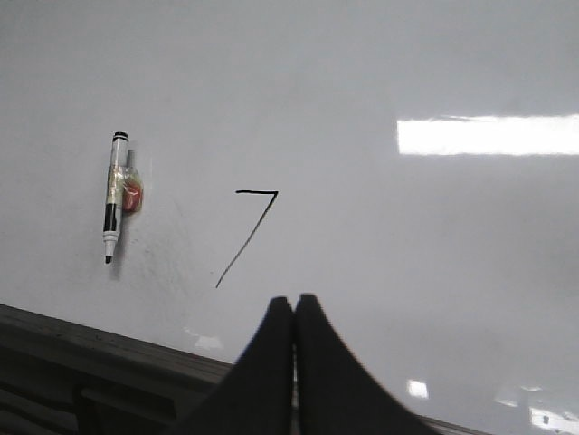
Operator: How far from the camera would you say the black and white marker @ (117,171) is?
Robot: Roughly 17.6 inches
